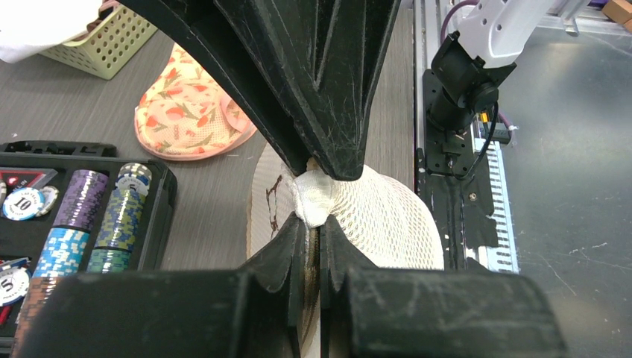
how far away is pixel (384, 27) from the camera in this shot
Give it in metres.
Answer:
about 0.114 m
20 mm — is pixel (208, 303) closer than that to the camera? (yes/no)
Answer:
no
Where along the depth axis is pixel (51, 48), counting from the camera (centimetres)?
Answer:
about 50.1 cm
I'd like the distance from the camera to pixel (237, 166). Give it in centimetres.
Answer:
about 46.4 cm
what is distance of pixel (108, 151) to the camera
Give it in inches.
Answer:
about 16.8 in
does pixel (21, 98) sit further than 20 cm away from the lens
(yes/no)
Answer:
yes
